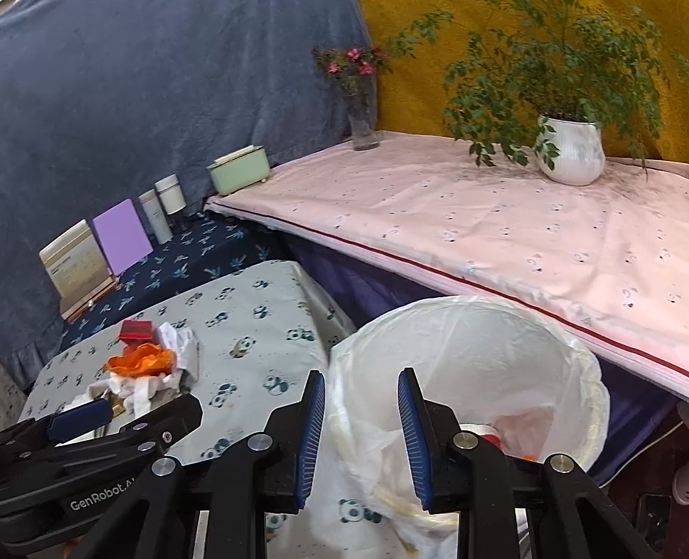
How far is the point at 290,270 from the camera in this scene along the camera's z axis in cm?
53.8

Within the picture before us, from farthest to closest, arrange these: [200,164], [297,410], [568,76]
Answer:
[200,164] > [568,76] > [297,410]

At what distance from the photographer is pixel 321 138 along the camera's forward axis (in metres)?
1.222

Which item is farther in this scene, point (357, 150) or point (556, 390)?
point (357, 150)

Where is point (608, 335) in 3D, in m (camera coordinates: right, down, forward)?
(0.248, 0.049, 0.227)

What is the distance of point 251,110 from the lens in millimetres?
1017

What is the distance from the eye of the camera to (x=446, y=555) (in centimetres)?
18.1

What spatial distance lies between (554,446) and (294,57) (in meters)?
1.300

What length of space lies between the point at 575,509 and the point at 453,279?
33.9 centimetres

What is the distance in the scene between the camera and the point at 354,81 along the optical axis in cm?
97.0

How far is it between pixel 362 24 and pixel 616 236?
1046 millimetres

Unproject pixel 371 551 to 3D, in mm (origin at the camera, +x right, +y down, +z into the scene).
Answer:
(16, 186, 163)

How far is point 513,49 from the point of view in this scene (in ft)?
1.386

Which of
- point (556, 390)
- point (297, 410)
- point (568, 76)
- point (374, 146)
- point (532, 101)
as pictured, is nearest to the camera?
point (297, 410)

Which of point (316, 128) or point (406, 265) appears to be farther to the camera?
point (316, 128)

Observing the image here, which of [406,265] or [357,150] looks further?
[357,150]

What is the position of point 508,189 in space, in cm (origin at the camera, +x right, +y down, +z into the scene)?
(30.5, -17.5, 53.9)

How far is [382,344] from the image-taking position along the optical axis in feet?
1.120

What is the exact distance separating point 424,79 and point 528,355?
969 mm

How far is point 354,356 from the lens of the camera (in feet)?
1.019

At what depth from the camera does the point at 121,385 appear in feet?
0.939

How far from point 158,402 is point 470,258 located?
16.00 inches

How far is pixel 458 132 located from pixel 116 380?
0.770 m
